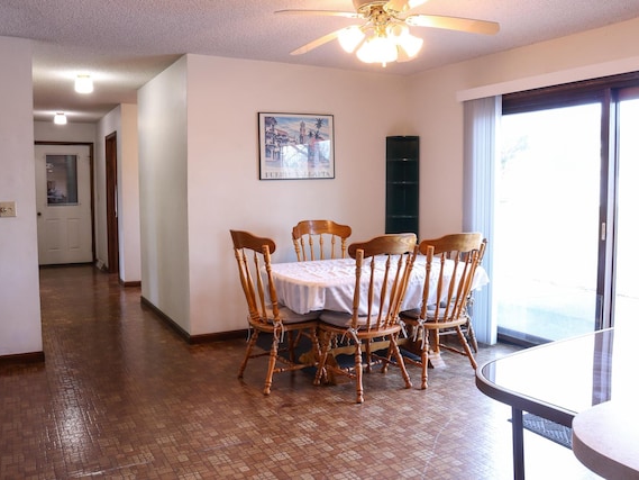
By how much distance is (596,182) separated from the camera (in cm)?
416

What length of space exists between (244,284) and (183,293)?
142 cm

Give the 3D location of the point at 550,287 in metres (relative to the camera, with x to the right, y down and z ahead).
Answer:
(1.76, 0.36, 4.59)

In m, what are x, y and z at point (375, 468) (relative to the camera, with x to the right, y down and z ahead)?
(0.25, 1.02, 2.71)

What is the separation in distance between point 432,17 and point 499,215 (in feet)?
7.20

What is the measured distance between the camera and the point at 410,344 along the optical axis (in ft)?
14.5

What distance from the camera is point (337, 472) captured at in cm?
267

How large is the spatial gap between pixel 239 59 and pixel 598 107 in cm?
274

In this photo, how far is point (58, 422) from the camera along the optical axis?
10.8 feet

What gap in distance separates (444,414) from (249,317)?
1.34 metres

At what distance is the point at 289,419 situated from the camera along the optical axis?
3.28 metres

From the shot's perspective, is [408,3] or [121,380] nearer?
[408,3]

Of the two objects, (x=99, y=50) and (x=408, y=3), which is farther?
(x=99, y=50)

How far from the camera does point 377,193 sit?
5.65 meters

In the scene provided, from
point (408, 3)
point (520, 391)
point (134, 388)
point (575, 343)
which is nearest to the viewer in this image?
point (520, 391)

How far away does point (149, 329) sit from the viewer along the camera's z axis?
5.40 m

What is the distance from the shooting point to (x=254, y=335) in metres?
3.89

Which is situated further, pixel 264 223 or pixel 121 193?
pixel 121 193

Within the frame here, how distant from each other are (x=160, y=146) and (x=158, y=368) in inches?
87.9

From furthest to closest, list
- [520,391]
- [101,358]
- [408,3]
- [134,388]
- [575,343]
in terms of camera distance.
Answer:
[101,358] → [134,388] → [408,3] → [575,343] → [520,391]

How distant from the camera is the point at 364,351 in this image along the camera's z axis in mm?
4068

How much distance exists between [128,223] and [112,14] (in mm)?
4355

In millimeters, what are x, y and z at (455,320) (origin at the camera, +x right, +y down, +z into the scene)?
(879, 523, 3912)
